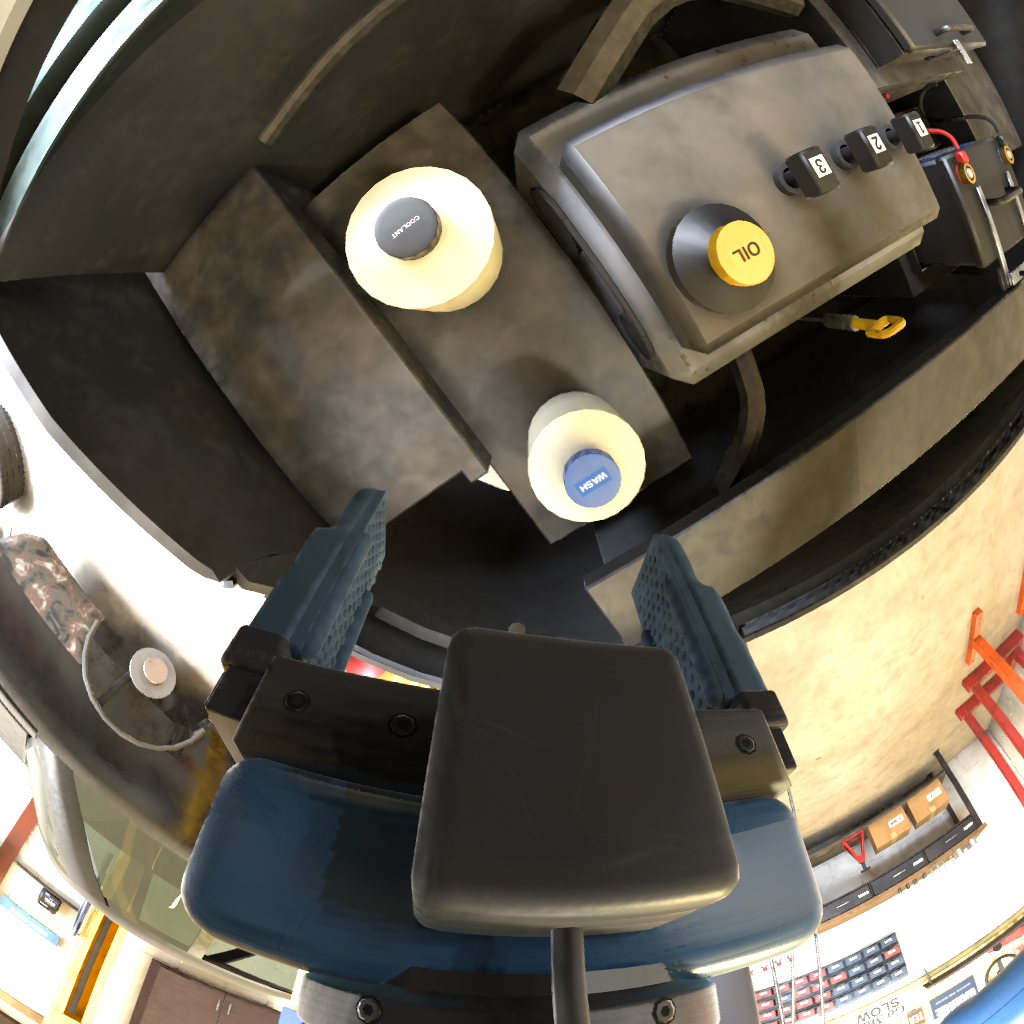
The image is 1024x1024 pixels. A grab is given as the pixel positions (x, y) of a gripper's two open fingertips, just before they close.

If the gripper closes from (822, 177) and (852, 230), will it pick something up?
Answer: No

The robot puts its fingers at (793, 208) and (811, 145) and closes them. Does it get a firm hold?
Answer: Yes

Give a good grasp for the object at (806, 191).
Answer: [[785, 139], [821, 212]]

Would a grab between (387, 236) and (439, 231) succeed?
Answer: No

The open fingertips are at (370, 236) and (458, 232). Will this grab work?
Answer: Yes

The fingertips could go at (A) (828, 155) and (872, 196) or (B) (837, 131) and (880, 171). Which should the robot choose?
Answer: B

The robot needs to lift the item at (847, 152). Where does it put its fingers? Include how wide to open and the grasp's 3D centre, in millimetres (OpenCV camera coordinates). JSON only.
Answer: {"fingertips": [[842, 125], [876, 178]], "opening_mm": 67, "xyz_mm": [363, -375, 246]}

